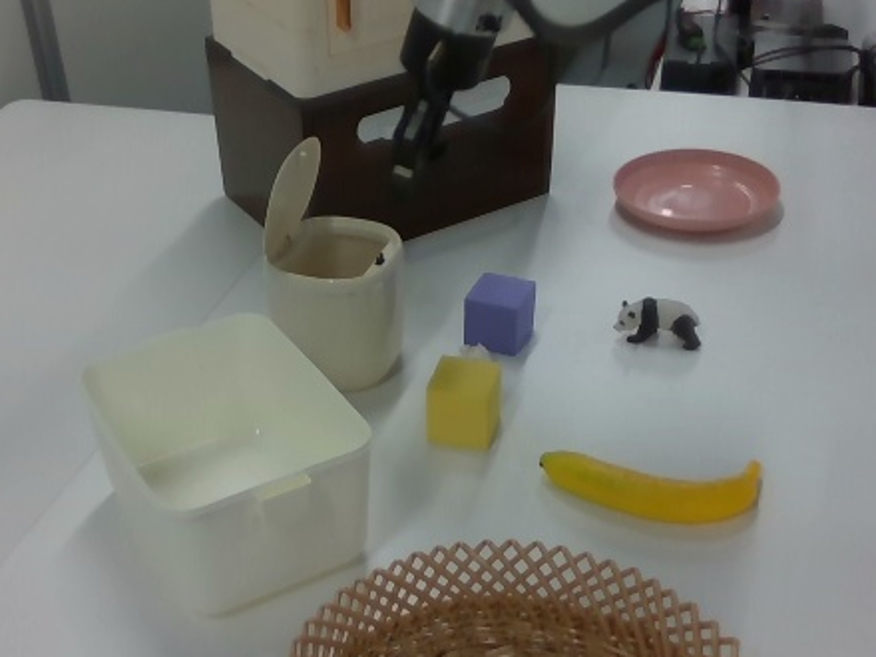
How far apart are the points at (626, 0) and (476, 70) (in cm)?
19.5
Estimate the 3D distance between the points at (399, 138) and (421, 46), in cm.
7.7
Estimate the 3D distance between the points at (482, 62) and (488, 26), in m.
0.05
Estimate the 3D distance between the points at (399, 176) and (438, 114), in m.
0.08
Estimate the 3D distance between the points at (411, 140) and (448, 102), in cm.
7.0
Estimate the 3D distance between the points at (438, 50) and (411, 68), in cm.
3.3
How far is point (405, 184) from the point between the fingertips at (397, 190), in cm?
2.4
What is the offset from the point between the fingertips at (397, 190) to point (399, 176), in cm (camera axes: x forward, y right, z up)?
-2.6, 0.0, 0.8
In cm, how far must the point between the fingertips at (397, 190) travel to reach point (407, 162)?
5.9
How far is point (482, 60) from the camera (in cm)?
102.5
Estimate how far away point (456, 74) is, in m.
1.02
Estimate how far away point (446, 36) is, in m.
1.03
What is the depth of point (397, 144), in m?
1.05
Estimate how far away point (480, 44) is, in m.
1.01
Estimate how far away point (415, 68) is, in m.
1.03
